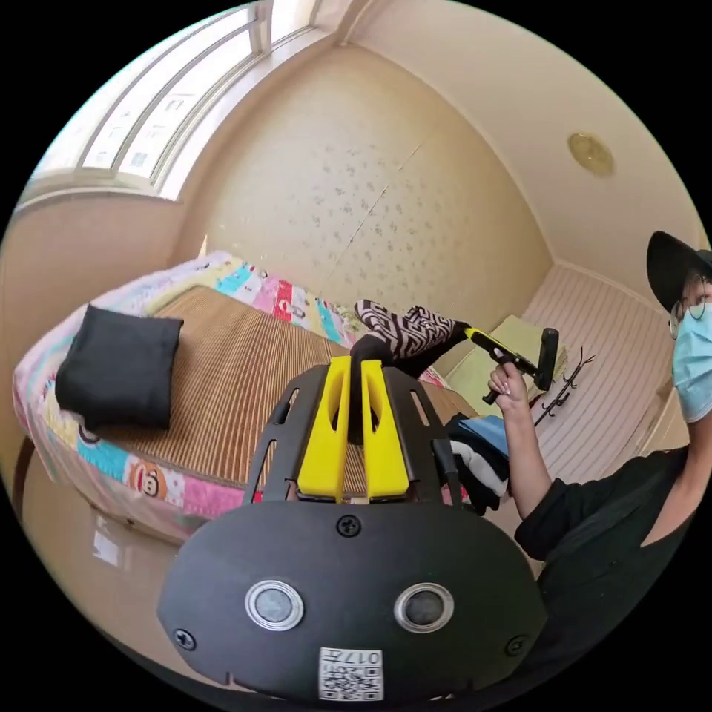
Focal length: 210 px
**How far is pixel (426, 248) from me, looking through this camera? [meters] Answer in a sentence.**
From the viewpoint of this photo, pixel (426, 248) is 1.73 m away.

**What depth would a depth sensor at the camera report for pixel (396, 182)? [meters] Answer in a sentence.**
By my estimate, pixel (396, 182) is 1.35 m from the camera.

**Pixel (422, 202) — depth? [meters] Answer in a sentence.**
Looking through the camera, pixel (422, 202) is about 1.47 m away.

**Depth of pixel (380, 179) from the viewer? [meters] Answer in a sentence.**
The estimated depth of pixel (380, 179) from the camera is 1.32 m.

**Check whether the distance from the camera to pixel (421, 183) exceeds 3.1 m. Return a boolean.**
False

